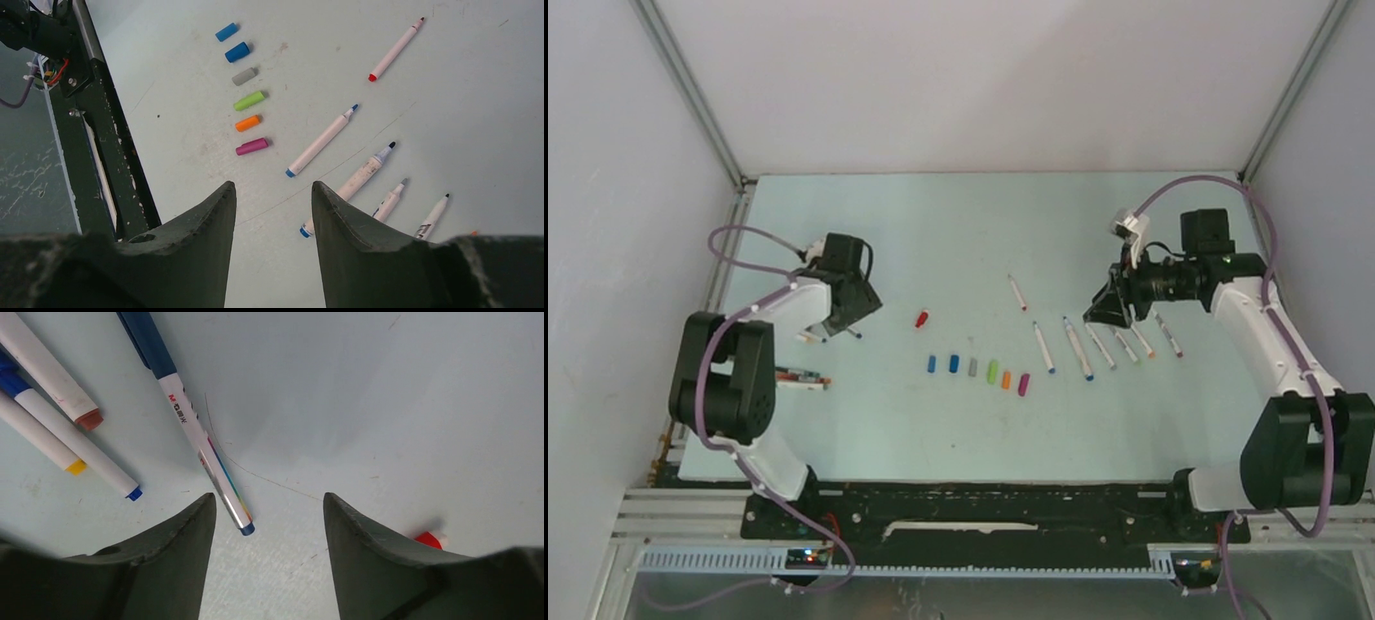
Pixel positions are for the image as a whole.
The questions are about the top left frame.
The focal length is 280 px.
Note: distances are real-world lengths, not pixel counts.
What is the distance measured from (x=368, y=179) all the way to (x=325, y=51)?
164mm

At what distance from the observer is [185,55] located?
413 millimetres

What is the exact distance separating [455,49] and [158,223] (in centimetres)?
42.4

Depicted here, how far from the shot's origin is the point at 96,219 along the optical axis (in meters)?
0.418

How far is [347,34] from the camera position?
1.088 ft

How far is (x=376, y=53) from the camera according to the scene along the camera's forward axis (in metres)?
0.316

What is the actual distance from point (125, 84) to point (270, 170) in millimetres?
295

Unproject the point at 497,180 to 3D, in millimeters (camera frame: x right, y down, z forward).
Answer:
(211, 25, 258)

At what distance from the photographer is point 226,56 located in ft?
1.220

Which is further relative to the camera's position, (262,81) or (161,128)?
(161,128)

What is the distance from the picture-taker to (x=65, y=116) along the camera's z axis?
0.480m

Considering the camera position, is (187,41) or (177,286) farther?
(187,41)

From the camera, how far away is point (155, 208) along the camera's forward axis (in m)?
0.396

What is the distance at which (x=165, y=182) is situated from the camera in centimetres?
39.1

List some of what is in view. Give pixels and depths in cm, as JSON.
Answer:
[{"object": "black base rail", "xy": [96, 128], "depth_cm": 45.3}, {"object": "table", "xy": [274, 188], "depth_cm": 33.3}]

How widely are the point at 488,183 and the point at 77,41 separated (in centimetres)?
64.7

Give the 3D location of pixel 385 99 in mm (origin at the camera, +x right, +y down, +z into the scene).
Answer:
(123, -60, 304)

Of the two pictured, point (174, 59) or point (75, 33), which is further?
point (75, 33)
